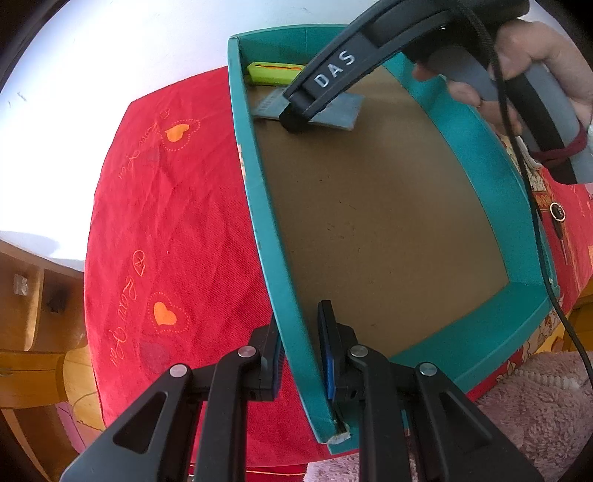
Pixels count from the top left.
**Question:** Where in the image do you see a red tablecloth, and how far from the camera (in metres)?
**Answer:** (166,222), 0.148 metres

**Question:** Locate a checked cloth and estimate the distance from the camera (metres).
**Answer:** I'd need a view that shows the checked cloth, and this one doesn't.

